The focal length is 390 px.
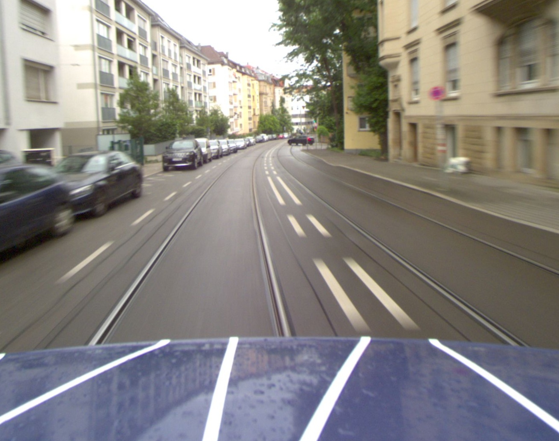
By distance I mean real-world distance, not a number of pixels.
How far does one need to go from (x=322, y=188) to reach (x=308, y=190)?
0.57 meters

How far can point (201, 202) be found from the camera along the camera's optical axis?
10.4 meters

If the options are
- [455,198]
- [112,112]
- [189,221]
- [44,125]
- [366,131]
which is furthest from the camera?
[366,131]

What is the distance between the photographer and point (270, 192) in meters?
12.1

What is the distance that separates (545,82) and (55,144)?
20516 millimetres

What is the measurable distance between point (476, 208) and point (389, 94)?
59.6ft

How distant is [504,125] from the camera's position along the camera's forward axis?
12.7 meters

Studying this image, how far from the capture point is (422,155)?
63.3ft

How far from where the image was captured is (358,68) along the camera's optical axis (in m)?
27.5

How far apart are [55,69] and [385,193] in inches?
678

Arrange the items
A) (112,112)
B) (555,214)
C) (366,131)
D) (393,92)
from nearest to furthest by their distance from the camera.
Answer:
1. (555,214)
2. (393,92)
3. (112,112)
4. (366,131)

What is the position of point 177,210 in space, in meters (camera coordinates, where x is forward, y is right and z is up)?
(9.63, -2.57, 0.26)

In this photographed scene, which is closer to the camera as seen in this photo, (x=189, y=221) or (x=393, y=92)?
(x=189, y=221)

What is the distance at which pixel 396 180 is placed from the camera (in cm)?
1479

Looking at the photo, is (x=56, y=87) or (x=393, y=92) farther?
(x=393, y=92)

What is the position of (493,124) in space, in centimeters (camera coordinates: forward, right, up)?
(1326, 689, 321)

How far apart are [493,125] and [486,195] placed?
11.3ft

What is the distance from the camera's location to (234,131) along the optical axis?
75.0m

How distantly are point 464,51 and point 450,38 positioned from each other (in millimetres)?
1378

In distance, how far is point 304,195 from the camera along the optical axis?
1145 cm

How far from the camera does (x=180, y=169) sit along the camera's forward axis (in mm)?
23169

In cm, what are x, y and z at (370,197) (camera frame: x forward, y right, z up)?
(1113, 241, 70)

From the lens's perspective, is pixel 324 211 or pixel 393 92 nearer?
pixel 324 211
